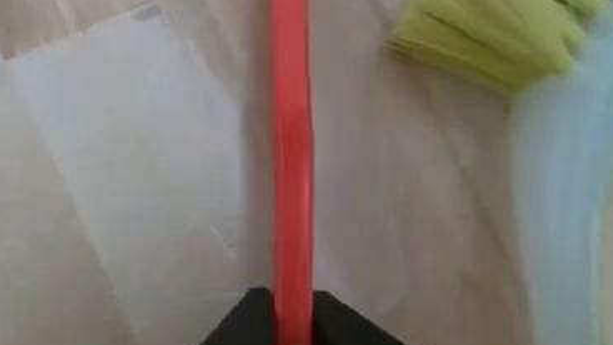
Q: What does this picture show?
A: A blurry close-up of a long red strip or handle above a pale brown surface, with a yellow-green object and a pale bluish object on the right.
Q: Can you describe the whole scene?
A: A long red strip or handle crosses the middle of the view, with dark gripper tips on either side of it at the bottom. Behind it is a pale brown, wood-like surface with a paler rectangular patch on the left that looks like a clear sheet. A ridged yellow-green object is at the top right, and a blurry pale bluish object with a curved edge is at the right side.
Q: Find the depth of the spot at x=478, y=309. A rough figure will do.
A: approximately 12 cm
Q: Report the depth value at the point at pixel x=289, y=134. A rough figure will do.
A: approximately 11 cm
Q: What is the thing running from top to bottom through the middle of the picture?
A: A long, narrow red strip or handle
